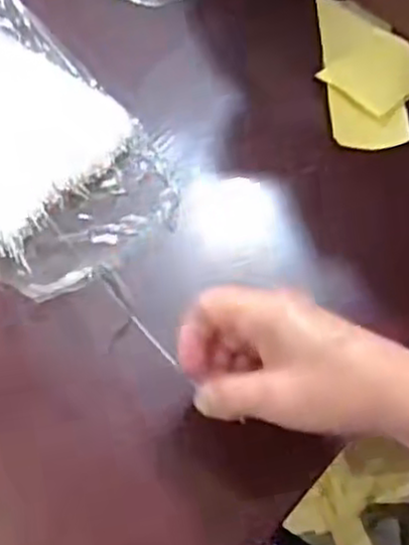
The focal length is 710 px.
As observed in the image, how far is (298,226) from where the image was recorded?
0.49m

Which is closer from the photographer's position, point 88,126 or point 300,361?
point 300,361

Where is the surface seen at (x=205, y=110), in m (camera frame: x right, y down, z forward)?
(-0.002, -0.109, 0.525)

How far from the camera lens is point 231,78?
55.0cm

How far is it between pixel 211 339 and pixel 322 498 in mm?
878

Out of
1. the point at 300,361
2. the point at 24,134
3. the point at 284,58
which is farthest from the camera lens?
the point at 284,58

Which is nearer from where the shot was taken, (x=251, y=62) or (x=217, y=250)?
(x=217, y=250)

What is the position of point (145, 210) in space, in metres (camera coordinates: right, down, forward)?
(-0.041, -0.040, 0.490)

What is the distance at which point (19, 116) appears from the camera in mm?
494

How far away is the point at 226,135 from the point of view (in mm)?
517

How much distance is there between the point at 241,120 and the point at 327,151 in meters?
0.06

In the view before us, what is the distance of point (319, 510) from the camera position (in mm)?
1164

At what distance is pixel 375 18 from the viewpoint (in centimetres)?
57.8

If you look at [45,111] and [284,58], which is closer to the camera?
[45,111]

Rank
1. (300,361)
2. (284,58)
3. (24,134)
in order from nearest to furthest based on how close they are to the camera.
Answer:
1. (300,361)
2. (24,134)
3. (284,58)

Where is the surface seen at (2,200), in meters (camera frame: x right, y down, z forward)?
(-0.130, -0.045, 0.458)

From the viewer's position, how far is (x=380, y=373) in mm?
335

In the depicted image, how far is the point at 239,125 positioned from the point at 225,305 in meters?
0.21

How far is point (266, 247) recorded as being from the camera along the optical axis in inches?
19.19

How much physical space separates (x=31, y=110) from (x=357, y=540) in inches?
36.66

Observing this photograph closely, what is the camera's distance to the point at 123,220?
0.48 meters

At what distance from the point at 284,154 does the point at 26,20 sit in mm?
211

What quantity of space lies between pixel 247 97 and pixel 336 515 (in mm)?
833
